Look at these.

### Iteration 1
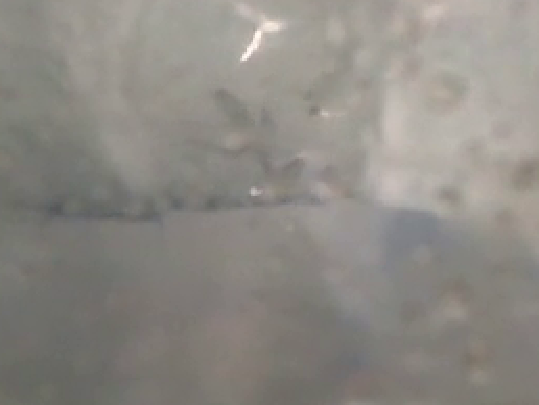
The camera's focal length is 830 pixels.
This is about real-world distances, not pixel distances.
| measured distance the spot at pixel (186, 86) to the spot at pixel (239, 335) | 2.4 cm. |

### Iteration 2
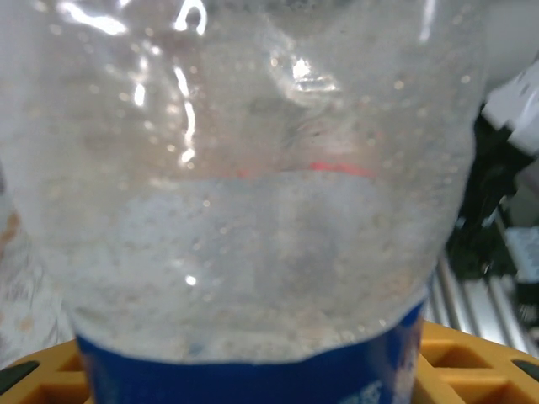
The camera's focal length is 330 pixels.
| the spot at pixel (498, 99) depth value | 33.9 cm. |
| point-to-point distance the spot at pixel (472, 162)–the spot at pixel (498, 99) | 6.7 cm. |

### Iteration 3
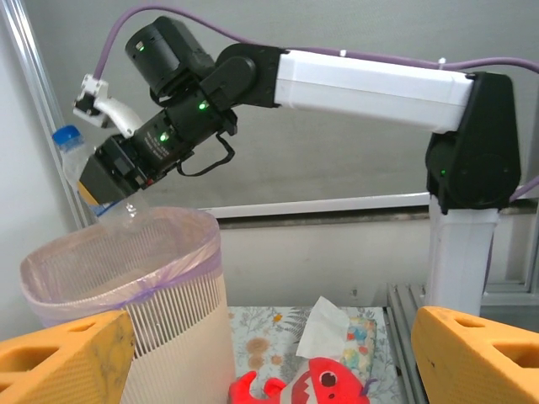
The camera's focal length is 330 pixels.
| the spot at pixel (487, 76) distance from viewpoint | 28.3 cm. |
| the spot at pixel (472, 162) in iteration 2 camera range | 35.4 cm. |

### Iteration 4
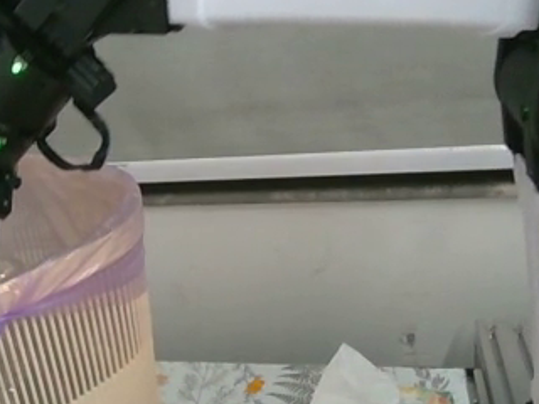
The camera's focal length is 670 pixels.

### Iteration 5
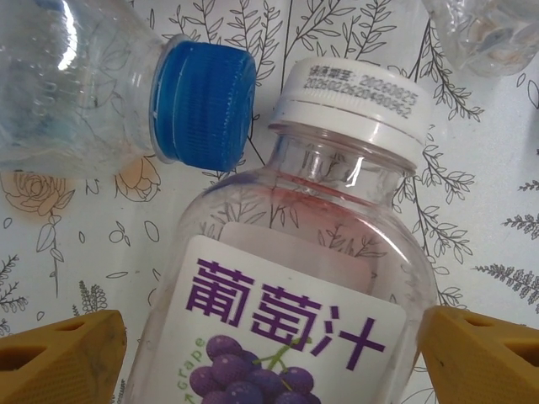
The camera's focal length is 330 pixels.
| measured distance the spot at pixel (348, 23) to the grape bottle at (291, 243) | 8.2 cm. |
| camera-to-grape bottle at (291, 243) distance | 7.0 cm. |
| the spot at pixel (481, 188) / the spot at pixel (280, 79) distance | 7.7 cm. |
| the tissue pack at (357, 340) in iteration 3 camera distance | 56.0 cm. |
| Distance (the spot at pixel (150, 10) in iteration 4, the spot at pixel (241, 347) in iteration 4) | 67.7 cm. |
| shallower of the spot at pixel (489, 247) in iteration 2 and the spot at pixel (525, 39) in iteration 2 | The spot at pixel (489, 247) in iteration 2. |
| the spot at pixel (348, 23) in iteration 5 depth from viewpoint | 10.9 cm. |
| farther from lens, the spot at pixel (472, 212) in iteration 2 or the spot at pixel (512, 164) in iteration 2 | The spot at pixel (472, 212) in iteration 2. |
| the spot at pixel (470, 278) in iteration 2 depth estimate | 39.1 cm. |
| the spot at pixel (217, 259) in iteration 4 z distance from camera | 88.4 cm. |
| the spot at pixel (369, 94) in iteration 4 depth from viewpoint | 74.5 cm. |
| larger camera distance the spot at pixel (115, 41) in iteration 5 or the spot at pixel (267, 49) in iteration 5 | The spot at pixel (267, 49) in iteration 5. |
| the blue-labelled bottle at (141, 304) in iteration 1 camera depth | 7.8 cm. |
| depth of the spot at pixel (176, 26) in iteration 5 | 11.4 cm. |
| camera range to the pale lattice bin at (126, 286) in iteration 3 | 36.5 cm. |
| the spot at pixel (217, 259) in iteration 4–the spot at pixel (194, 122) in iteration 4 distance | 19.8 cm. |
